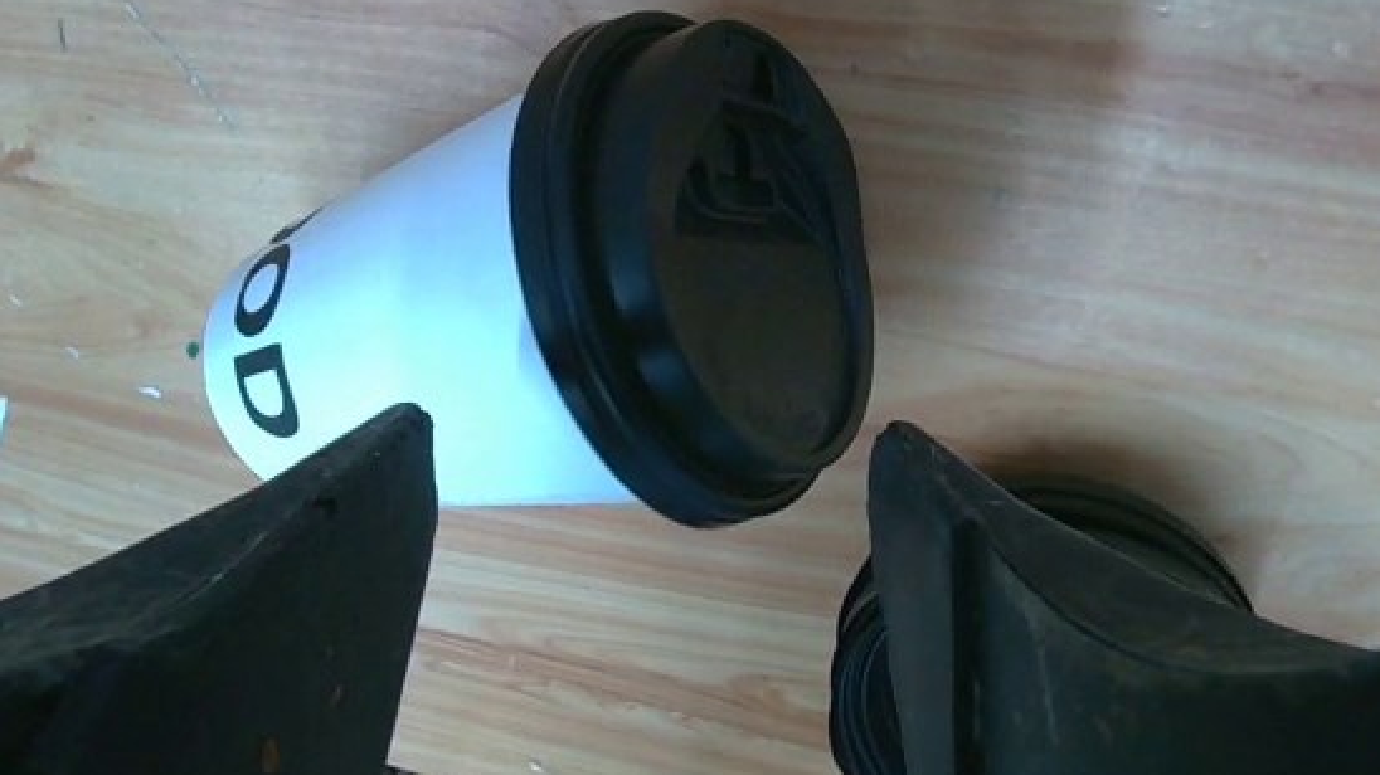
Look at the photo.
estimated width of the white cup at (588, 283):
7.6 centimetres.
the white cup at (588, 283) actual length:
11.6 centimetres.
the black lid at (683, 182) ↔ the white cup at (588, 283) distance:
2.2 centimetres.
